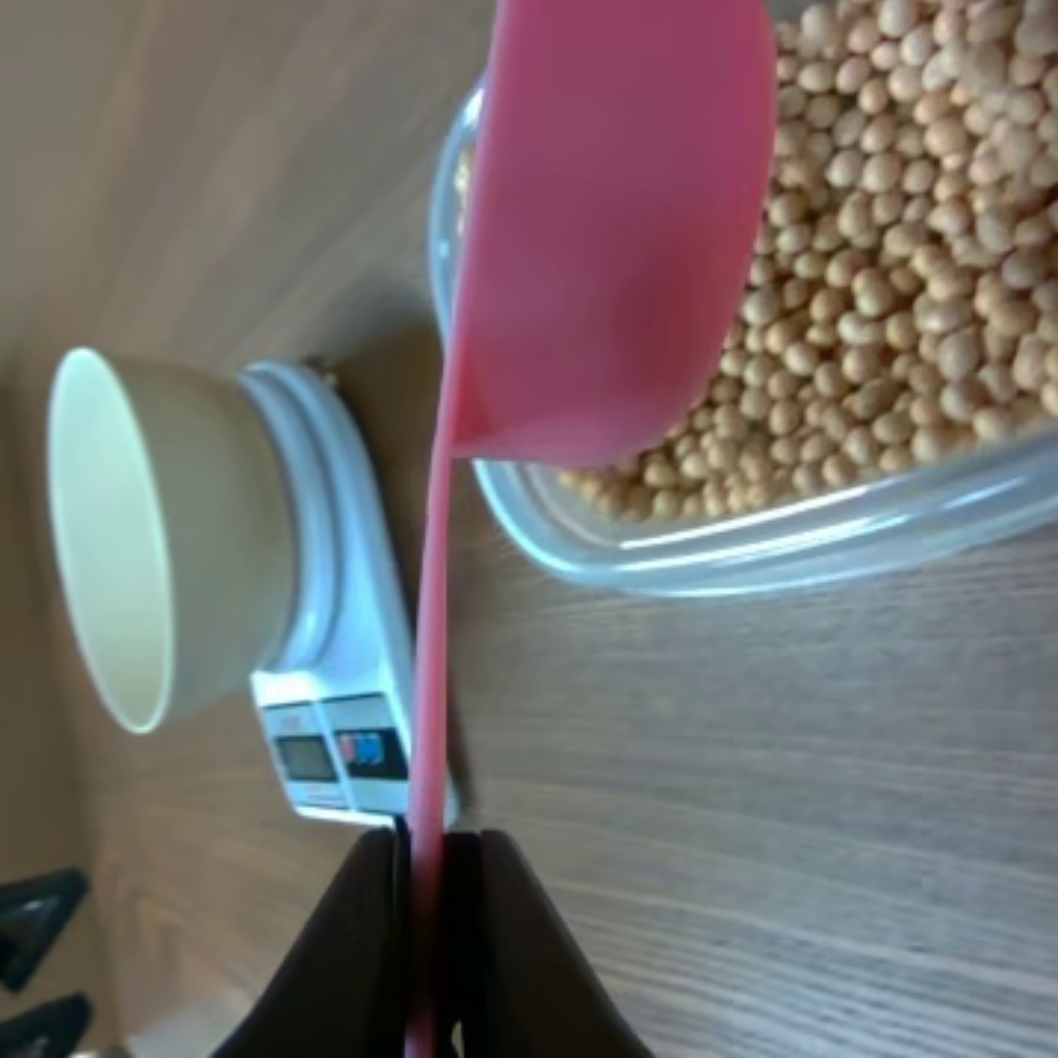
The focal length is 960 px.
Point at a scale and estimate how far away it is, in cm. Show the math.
Location: (335, 687)
Edge pixels: (321, 380), (338, 820)
Apparent span = sqrt((338 - 321)**2 + (820 - 380)**2) = 440 px
True span ~ 21.0 cm
Depth = focal length * true span / apparent span = 960 * 21.0 / 440 = 45.8 cm
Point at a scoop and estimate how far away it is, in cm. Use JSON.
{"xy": [630, 101], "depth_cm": 10.9}
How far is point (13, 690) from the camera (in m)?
1.096
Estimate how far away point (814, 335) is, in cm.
18.7
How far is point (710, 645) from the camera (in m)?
0.271
